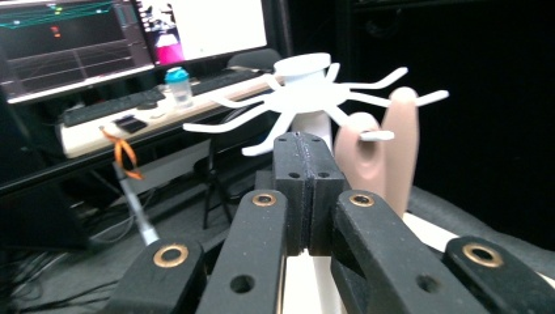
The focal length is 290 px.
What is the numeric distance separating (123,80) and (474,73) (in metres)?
1.50

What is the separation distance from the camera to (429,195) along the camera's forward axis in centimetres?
152.7

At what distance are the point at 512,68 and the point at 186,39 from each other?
1385mm

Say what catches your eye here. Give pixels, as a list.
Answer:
- hooks (308, 92)

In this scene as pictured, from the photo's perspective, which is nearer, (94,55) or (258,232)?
(258,232)

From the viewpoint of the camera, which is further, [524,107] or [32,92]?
[32,92]

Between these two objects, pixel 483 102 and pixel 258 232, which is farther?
pixel 483 102

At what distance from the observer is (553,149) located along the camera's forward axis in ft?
3.10

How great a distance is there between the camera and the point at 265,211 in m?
0.07

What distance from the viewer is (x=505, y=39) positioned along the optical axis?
0.92m

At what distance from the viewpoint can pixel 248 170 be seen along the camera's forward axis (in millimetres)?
1292

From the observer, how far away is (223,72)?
165.8 cm

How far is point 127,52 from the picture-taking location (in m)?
1.34

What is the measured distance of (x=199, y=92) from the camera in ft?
4.44

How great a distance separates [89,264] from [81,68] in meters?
1.01

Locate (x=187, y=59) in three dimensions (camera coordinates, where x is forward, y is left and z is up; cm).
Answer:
(149.1, 47.0, 51.5)

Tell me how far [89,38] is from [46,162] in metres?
0.56

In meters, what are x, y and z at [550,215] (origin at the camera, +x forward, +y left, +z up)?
(1.035, -1.001, -0.212)
